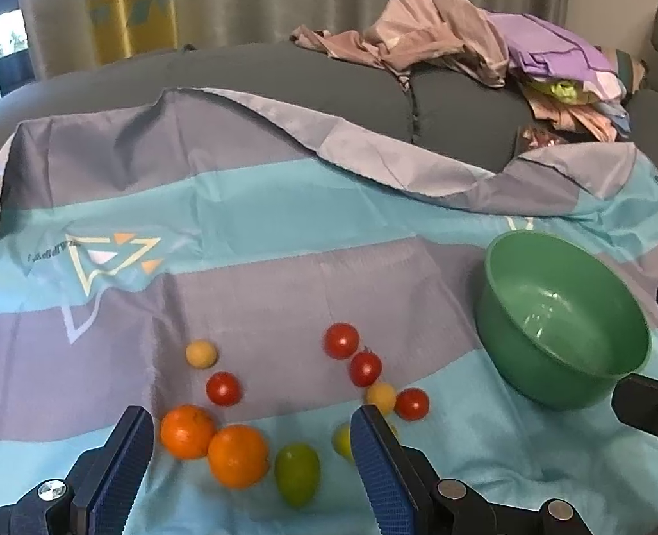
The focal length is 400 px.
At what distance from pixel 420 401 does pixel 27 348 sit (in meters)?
0.378

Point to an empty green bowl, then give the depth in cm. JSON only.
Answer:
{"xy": [546, 371], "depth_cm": 27.9}

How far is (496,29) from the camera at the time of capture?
1.802ft

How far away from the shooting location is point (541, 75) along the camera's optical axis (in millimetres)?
592

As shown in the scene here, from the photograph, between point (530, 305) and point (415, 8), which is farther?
point (415, 8)

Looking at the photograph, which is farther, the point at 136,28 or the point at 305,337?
the point at 136,28

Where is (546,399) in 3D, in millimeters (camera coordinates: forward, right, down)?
(298, 198, 107)

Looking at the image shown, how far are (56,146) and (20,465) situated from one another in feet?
1.498

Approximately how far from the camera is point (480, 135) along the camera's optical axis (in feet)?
2.203

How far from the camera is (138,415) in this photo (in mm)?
94

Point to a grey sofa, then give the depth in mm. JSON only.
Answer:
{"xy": [322, 82], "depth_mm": 591}

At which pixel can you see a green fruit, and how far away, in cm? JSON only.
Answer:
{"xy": [296, 473], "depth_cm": 23.6}

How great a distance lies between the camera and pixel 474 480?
0.243 metres

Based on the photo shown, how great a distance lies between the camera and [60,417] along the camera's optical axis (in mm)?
257

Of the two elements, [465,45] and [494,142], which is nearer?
[465,45]

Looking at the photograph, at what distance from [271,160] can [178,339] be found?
1.127ft

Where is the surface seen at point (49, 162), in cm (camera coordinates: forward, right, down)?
(47.4, -41.1, -17.4)

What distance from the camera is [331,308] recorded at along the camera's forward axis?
38.8 centimetres

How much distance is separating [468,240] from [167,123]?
0.450 meters

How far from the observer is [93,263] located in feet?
1.321
